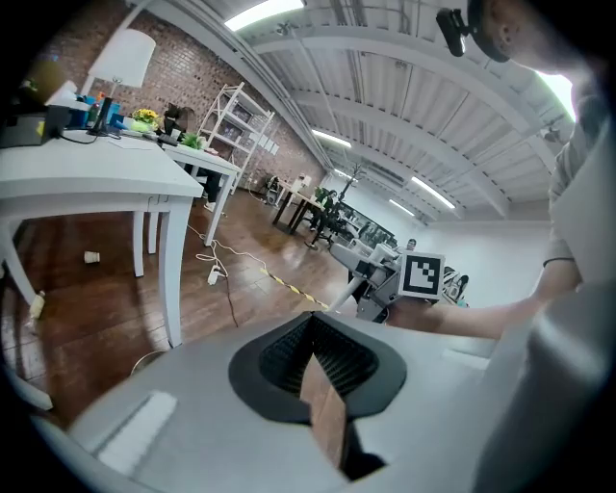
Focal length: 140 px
| distance camera to pixel 368,314 | 0.21 m |
| pixel 266,234 distance to camera | 2.18 m |
| distance between pixel 266,234 and pixel 369,220 | 4.09 m |
| distance from camera to pixel 371,121 | 2.19 m |
| sensor-to-pixel 369,220 distance | 5.04 m |
| pixel 295,142 camera range | 4.30 m |
| pixel 242,114 or pixel 228,259 farther away | pixel 242,114 |
